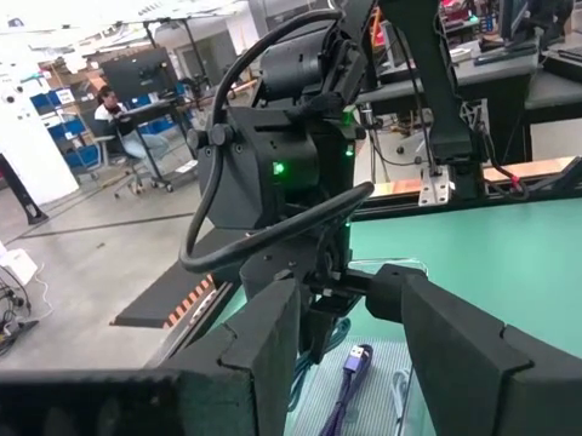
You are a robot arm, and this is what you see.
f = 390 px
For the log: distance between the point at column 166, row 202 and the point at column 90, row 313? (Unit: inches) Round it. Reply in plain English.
Straight-line distance, the point at column 166, row 202 to the point at column 90, row 313: 75 in.
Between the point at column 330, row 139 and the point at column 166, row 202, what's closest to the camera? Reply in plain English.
Measured from the camera, the closer of the point at column 330, row 139 and the point at column 166, row 202 is the point at column 330, row 139.
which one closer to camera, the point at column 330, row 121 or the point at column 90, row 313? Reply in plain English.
When the point at column 330, row 121 and the point at column 90, row 313 are compared by distance to the camera, the closer is the point at column 330, row 121.
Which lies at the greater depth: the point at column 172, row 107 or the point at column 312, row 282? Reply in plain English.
Looking at the point at column 172, row 107 and the point at column 312, row 282, the one further back is the point at column 172, row 107.
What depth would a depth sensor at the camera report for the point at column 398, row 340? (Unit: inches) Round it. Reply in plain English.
The camera sees the point at column 398, row 340 at a depth of 19 in.
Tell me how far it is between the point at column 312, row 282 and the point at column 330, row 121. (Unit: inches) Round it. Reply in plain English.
The estimated distance from the point at column 330, row 121 to the point at column 312, row 282 is 5 in.
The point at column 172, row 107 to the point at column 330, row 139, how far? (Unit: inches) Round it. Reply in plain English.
Straight-line distance, the point at column 172, row 107 to the point at column 330, row 139: 190 in.
